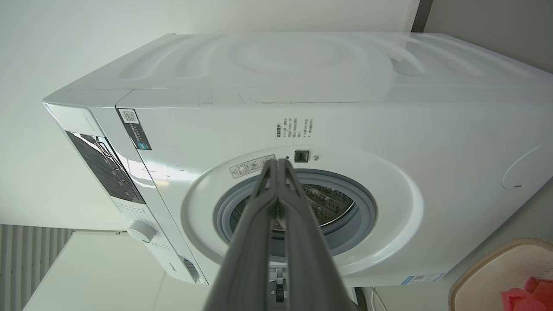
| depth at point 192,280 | 61.3 centimetres. |
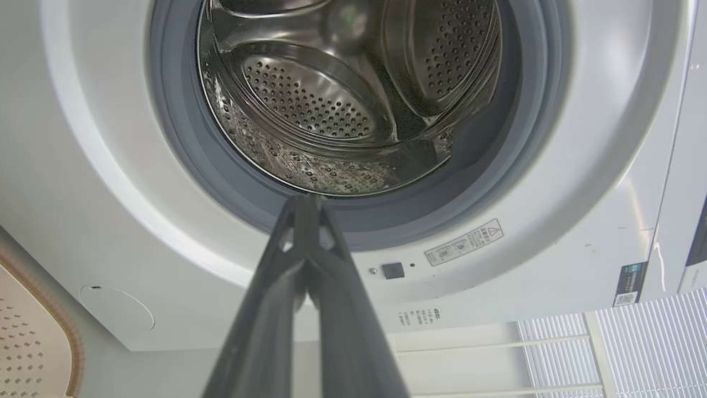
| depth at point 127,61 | 28.2 centimetres. |
